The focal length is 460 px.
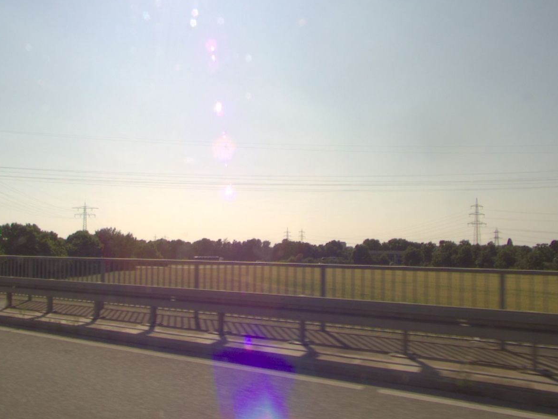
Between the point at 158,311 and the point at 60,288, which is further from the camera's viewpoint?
the point at 60,288

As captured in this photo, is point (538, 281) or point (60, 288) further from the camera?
point (60, 288)

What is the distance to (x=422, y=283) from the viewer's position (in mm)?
6554

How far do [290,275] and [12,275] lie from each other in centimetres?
734

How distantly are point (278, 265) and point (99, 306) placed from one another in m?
3.32

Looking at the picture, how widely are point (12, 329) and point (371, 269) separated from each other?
585 centimetres

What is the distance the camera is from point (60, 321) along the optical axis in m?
7.18

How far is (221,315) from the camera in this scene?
6796 millimetres

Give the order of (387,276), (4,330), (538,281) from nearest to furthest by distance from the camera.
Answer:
1. (538,281)
2. (387,276)
3. (4,330)

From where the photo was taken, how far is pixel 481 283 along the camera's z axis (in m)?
6.20

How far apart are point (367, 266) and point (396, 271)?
0.42m

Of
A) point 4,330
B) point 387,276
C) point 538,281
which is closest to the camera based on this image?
point 538,281

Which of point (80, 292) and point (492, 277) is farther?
point (80, 292)

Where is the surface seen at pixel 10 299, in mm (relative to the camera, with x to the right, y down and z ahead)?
(-5598, 1806, 9109)

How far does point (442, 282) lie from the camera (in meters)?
6.30

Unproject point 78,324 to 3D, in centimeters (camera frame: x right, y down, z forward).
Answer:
(-321, 176, 706)

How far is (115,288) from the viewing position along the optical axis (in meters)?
7.34

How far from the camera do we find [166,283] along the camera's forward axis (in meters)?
8.50

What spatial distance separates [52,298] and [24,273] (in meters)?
2.46

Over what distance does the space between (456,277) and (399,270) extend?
2.37 ft

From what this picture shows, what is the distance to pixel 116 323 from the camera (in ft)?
24.6

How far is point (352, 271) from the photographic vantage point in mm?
7011

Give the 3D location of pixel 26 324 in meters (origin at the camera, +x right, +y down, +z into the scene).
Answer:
(-4.37, 1.90, 7.55)
